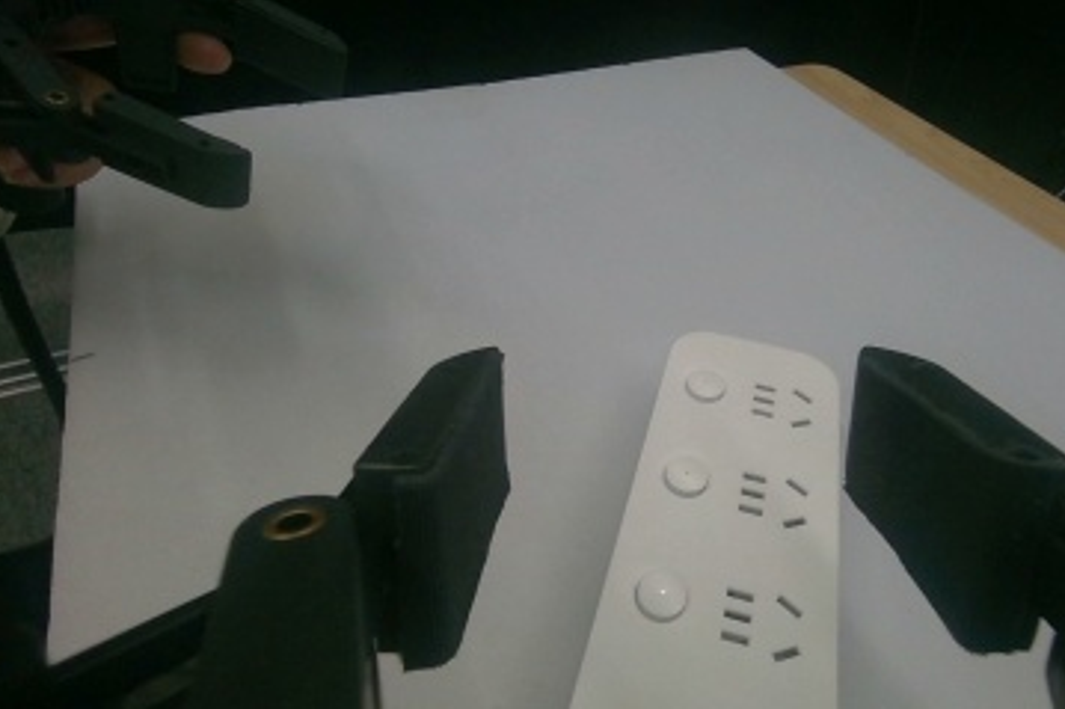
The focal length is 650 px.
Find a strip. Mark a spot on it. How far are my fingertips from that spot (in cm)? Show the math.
Where the fingertips would meet: at (658, 390), depth ≈ 11.2 cm
Strip: at (728, 517), depth ≈ 20.6 cm
Ahead = object depth - fingertip depth = 20.6 - 11.2 = 9.4 cm
Right of the fingertips ≈ 3.0 cm
Down from the fingertips ≈ 4.6 cm
Distance = √(ahead² + right² + down²) = √(9.4² + 3.0² + 4.6²) = 10.9 cm
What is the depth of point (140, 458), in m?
0.238
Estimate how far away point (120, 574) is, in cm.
20.7
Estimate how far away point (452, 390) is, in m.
0.085
